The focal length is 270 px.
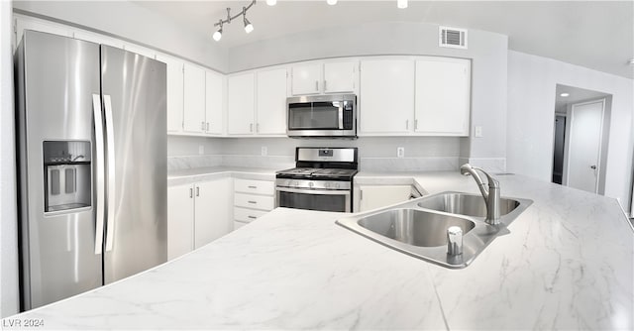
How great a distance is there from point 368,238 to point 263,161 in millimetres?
2918

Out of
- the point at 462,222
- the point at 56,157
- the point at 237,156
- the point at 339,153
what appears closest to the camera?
the point at 462,222

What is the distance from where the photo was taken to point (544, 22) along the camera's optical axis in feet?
8.41

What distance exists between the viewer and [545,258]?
0.70 metres

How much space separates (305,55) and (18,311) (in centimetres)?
295

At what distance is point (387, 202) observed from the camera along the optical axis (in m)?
2.53

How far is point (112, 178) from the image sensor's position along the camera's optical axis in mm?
1603

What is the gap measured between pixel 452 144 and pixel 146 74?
120 inches

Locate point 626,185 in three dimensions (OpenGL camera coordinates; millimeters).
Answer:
(5220, -342, -4500)

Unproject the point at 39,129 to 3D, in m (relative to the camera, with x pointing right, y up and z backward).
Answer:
(-1.45, 0.19, -1.39)

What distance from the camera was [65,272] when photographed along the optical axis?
1473 mm

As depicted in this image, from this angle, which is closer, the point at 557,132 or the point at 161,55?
the point at 161,55

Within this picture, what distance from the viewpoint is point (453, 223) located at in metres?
1.09

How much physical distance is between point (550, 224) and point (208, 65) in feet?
11.1

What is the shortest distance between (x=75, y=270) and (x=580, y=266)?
86.6 inches

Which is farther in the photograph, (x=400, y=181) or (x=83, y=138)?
(x=400, y=181)

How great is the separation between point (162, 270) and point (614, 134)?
21.0 ft

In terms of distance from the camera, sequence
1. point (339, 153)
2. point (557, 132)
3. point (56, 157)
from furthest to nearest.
point (557, 132)
point (339, 153)
point (56, 157)

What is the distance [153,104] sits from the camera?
73.8 inches

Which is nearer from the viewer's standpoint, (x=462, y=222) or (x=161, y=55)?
(x=462, y=222)

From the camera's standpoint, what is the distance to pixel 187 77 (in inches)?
116

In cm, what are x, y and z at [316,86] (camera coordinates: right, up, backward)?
(-1, 88, -298)

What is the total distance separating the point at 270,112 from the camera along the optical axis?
10.5 feet
